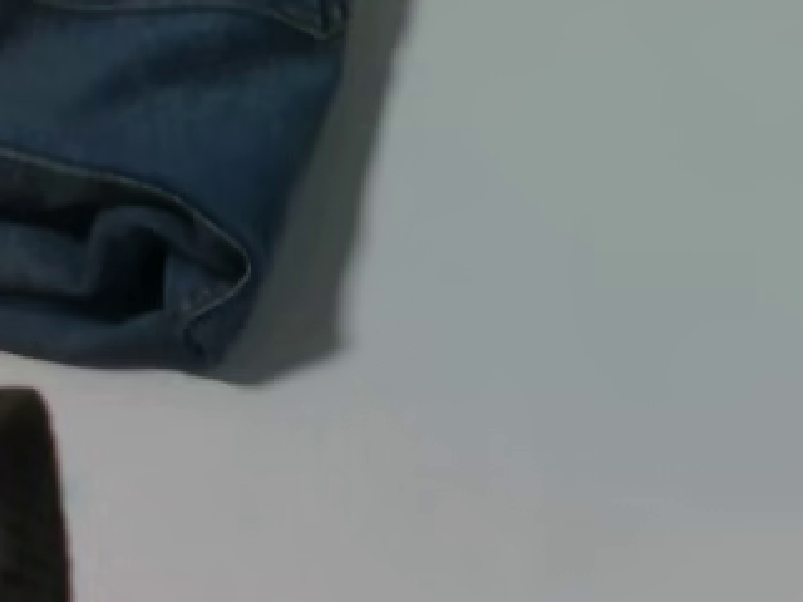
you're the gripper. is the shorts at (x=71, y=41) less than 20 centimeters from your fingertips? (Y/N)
N
